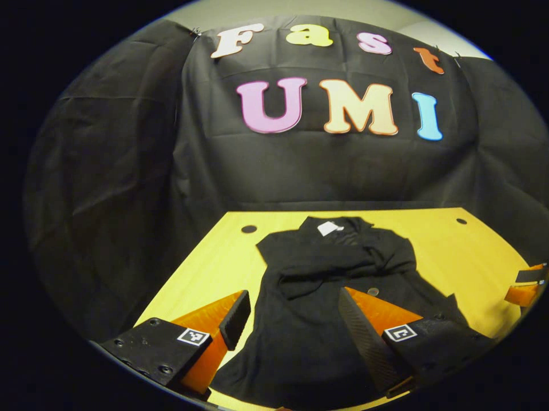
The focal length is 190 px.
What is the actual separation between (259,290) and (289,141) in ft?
2.12

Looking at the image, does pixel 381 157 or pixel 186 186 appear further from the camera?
pixel 186 186

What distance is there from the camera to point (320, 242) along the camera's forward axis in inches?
16.70

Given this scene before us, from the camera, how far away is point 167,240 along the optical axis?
0.70 metres

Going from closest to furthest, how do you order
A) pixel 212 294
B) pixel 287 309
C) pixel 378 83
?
pixel 287 309 → pixel 212 294 → pixel 378 83

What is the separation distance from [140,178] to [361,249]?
74.6cm

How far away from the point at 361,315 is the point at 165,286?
15.83 inches

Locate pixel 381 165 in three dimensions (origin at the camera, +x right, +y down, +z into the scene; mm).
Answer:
(476, -209, 692)

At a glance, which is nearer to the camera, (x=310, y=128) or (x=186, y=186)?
(x=310, y=128)

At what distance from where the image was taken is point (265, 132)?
0.72 m

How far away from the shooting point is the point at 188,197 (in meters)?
0.84

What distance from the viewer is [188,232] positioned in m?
0.86

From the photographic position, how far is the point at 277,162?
0.77 m

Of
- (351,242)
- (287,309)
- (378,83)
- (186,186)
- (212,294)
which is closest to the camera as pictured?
(287,309)

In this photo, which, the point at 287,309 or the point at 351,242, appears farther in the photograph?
the point at 351,242

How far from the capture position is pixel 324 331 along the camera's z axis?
0.657 feet

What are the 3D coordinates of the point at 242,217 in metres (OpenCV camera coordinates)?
(-0.116, 0.048, 0.649)

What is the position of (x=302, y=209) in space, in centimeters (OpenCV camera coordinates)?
(13.5, 2.0, 85.6)

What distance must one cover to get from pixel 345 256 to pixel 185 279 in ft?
1.15

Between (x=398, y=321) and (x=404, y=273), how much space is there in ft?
0.94

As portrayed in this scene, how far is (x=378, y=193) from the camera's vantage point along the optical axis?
2.490 feet

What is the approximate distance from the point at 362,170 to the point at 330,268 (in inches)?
23.70

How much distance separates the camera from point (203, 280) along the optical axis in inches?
13.49
